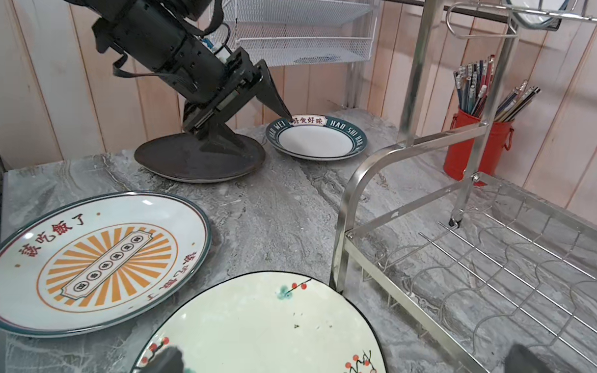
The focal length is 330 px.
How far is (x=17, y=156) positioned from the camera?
0.613 metres

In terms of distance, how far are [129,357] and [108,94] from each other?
0.483 metres

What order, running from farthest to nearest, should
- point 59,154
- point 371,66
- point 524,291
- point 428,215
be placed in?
point 371,66
point 59,154
point 428,215
point 524,291

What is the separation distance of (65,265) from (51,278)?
0.017 meters

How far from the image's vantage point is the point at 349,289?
36.4cm

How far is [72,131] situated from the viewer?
63.7 cm

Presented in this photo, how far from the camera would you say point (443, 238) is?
0.440 m

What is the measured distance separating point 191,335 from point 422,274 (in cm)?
25.4

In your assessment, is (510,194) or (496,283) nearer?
(496,283)

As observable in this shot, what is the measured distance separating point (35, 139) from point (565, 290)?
32.36 inches

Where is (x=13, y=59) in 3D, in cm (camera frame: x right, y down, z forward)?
(-42.1, -18.3, 55.6)

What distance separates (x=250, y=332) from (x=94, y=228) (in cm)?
23.8

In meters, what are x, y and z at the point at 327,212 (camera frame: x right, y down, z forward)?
(0.045, 0.034, 0.480)

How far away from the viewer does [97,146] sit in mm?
668

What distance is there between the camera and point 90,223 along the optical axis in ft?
1.414

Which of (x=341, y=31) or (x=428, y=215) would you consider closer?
(x=428, y=215)

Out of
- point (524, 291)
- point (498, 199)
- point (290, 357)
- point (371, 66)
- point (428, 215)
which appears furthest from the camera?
point (371, 66)

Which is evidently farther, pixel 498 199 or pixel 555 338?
pixel 498 199

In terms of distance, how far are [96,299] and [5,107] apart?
1.353 feet

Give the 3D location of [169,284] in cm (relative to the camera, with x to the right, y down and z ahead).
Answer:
(-12.2, 8.9, 34.7)

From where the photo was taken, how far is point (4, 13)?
528 mm

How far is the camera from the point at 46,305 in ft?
1.108

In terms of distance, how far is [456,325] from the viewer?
0.327m
